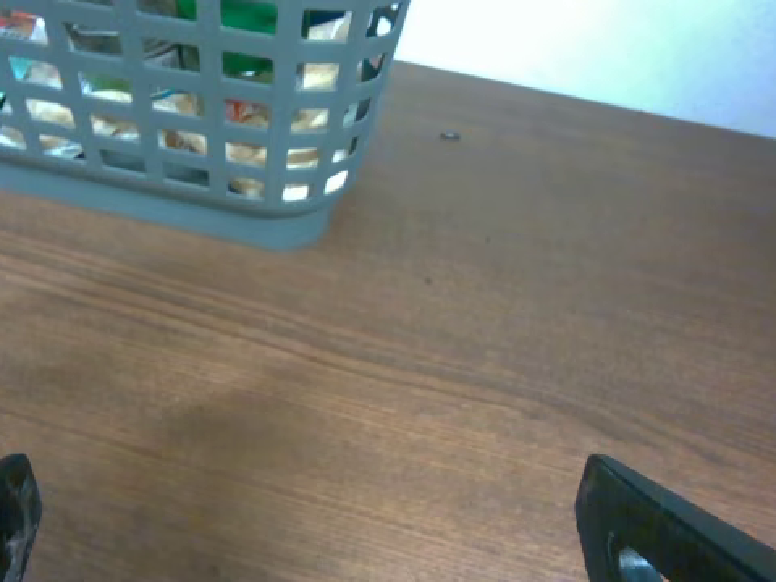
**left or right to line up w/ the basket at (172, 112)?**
Left

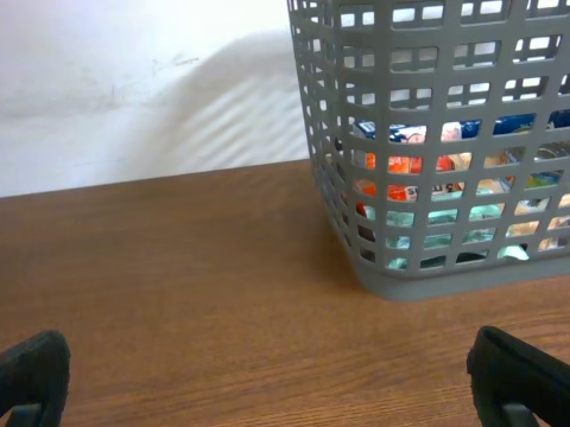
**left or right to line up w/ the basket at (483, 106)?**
Right

